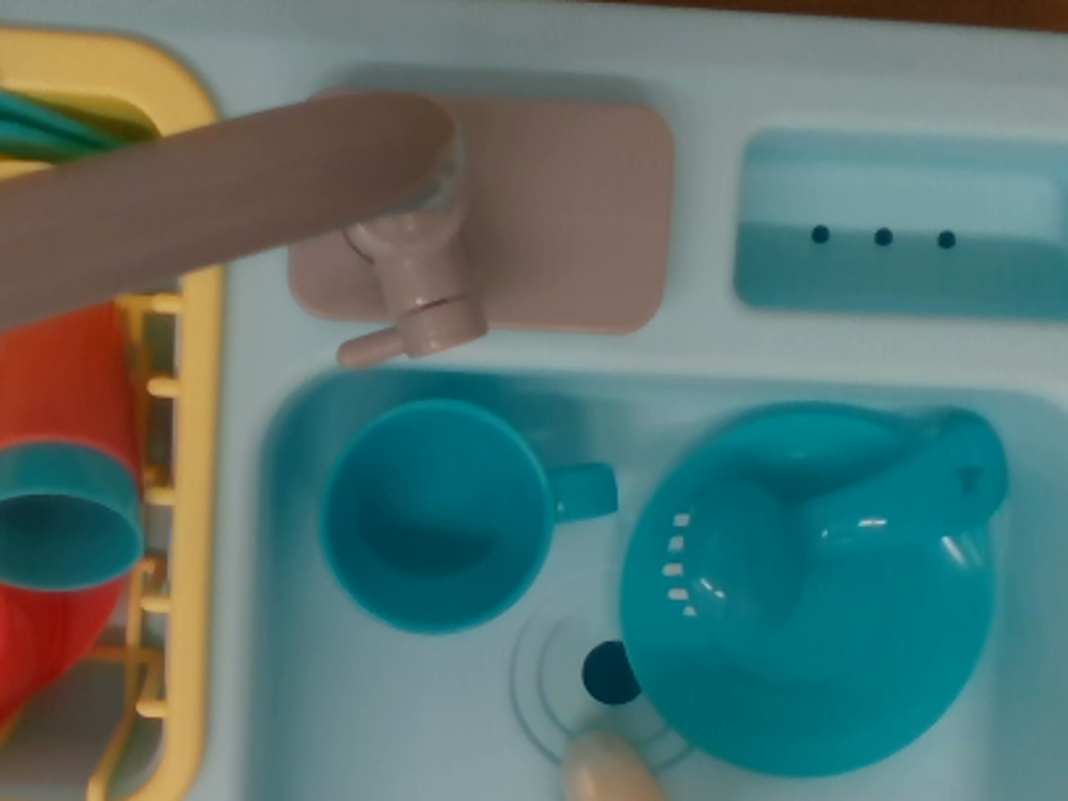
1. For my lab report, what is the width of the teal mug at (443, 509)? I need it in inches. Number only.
2.2
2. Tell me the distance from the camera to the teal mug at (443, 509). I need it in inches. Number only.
17.1
